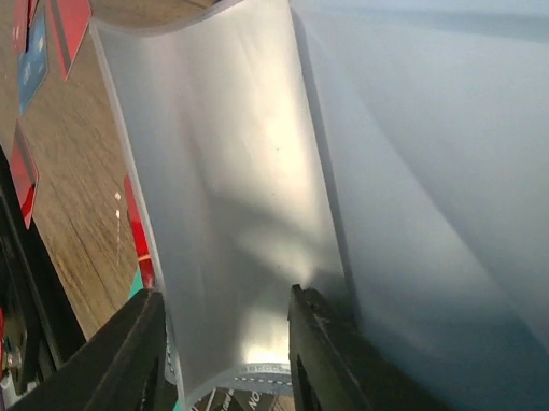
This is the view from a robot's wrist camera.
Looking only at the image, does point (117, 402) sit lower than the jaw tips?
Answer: Yes.
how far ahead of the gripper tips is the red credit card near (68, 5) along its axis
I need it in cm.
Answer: About 19.5 centimeters.
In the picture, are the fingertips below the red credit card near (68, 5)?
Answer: Yes.
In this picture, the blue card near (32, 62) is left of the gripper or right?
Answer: Left.
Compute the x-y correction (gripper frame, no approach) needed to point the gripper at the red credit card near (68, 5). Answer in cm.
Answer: Left by 9.6 centimeters and up by 5.0 centimeters.
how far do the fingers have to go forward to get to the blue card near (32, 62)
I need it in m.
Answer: About 0.248 meters.
